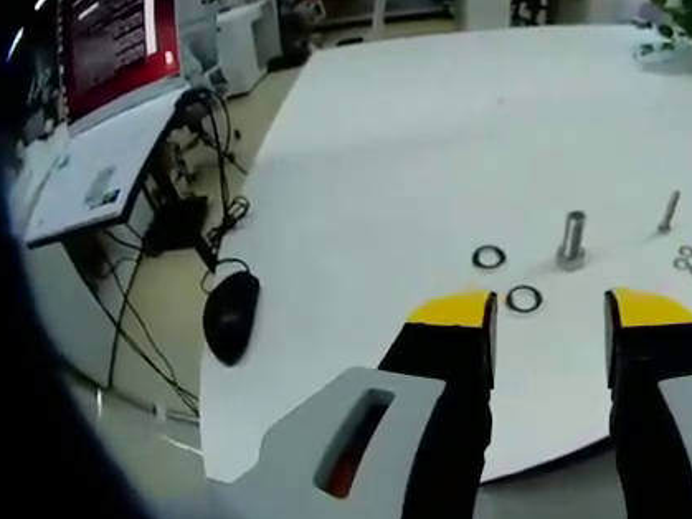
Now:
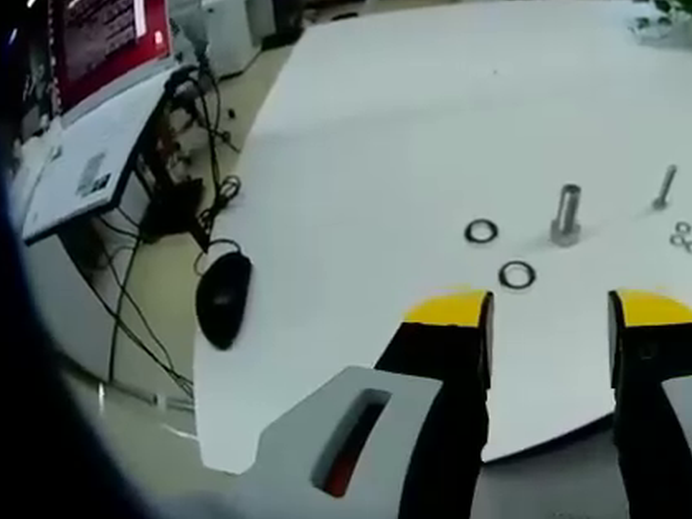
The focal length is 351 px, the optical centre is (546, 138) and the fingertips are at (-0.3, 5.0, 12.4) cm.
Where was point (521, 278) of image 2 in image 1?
[528, 301]
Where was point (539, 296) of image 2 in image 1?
[545, 319]
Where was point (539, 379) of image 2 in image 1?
[543, 398]
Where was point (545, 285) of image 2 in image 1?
[552, 308]
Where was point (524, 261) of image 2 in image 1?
[531, 286]
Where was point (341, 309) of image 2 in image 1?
[348, 328]
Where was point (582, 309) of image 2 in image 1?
[586, 332]
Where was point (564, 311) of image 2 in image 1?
[568, 334]
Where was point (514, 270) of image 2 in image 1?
[521, 294]
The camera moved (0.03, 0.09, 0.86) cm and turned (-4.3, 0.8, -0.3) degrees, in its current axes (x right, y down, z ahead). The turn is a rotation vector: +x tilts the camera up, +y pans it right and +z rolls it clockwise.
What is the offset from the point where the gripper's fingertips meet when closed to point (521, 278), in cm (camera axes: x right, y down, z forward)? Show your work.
In image 1: (528, 301)
Lens distortion: small
Without the rotation = (528, 301) rotated by (4.3, -0.8, 0.3) degrees = (523, 270)
Disparity in y = 270 − 278 = -8 px, too small to triangulate
Depth ≈ 31.7 cm
Right of the camera ≈ -2.3 cm
Down from the camera ≈ 13.3 cm
From the fingertips = (right, down, depth) − fingertips = (-2.3, 13.3, 31.7) − (-0.3, 5.0, 12.4) = (-2.0, 8.3, 19.3) cm
Between the fingers? no
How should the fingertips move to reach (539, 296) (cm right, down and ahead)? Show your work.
In image 1: (545, 319)
Lens distortion: too large to triangulate
Depth ≈ 30.1 cm
Right of the camera ≈ -0.6 cm
Down from the camera ≈ 14.6 cm
From the fingertips = (right, down, depth) − fingertips = (-0.6, 14.6, 30.1) − (-0.3, 5.0, 12.4) = (-0.3, 9.6, 17.7) cm
Between the fingers? no
